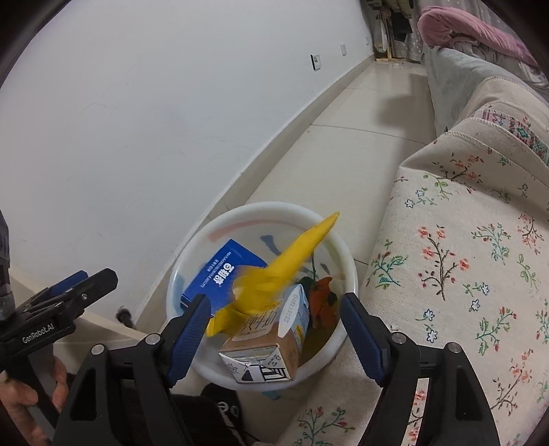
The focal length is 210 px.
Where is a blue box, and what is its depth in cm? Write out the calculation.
Position in the image: (223, 271)
Endpoints: (203, 266), (231, 294)
Apparent size = sqrt((231 - 203)^2 + (294 - 266)^2) = 40 px
Real size ≈ 4.1 cm
Distance from the camera = focal length * real size / apparent size = 210 * 4.1 / 40 = 21.5 cm
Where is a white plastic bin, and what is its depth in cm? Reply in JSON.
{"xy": [192, 247], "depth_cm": 22.5}
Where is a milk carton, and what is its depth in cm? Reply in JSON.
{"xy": [268, 353], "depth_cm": 12.4}
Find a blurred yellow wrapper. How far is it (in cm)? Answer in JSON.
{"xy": [295, 261], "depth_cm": 16.5}
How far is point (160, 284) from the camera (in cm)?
51.1
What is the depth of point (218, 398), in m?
0.355
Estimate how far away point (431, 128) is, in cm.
66.1
